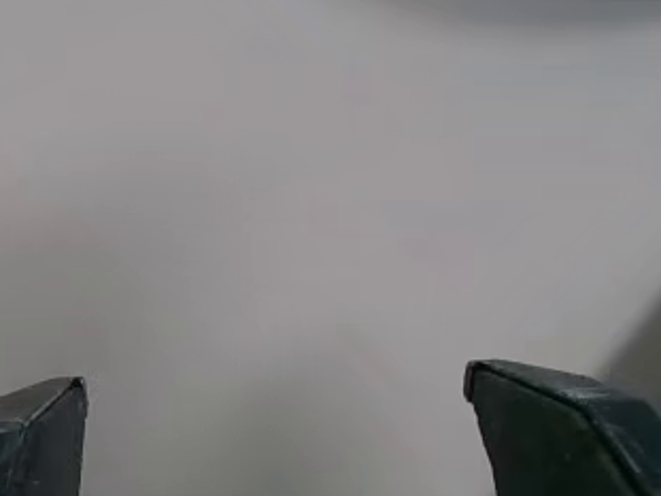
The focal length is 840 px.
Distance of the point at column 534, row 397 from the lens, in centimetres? approximately 9.1 centimetres
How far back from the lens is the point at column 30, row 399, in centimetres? approximately 8.3 centimetres
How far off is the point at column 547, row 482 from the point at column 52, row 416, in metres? approximately 0.050 metres
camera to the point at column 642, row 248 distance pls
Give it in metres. approximately 0.207 metres
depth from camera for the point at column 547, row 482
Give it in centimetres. approximately 8.7 centimetres
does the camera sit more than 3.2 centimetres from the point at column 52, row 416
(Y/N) Y
